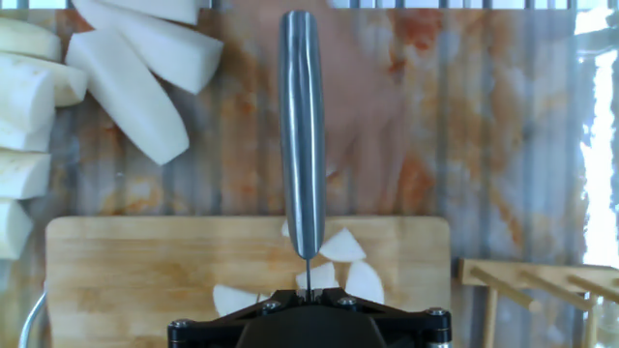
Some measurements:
camera to pixel (263, 45) distance pls
(Unit: centimetres) Say it as you would aloud.
Thirty-eight centimetres
Tell me the distance from the camera to pixel (246, 268). (Unit: centimetres) Say it as you would aloud.
Thirty-six centimetres
Q: distance between pixel (555, 169) and pixel (209, 275) in centimetres? Say it as you would aloud.
Thirty-two centimetres
Pixel (222, 229) is how far from the camera in centimetres? Say it as you would aloud.
Thirty-six centimetres
